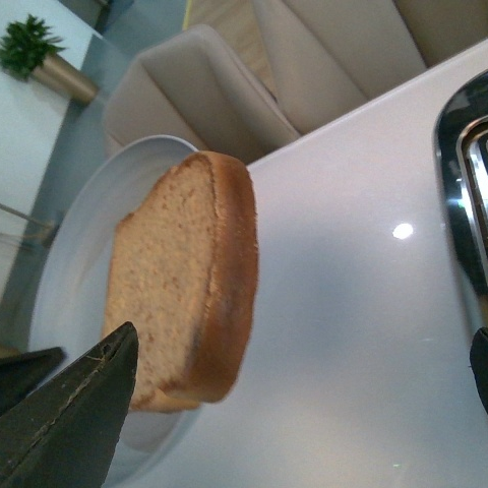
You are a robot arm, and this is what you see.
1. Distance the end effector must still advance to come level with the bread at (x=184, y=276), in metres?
about 0.060 metres
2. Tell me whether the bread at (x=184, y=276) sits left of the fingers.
yes
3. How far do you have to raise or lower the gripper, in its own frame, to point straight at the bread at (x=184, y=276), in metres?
0.022 metres down
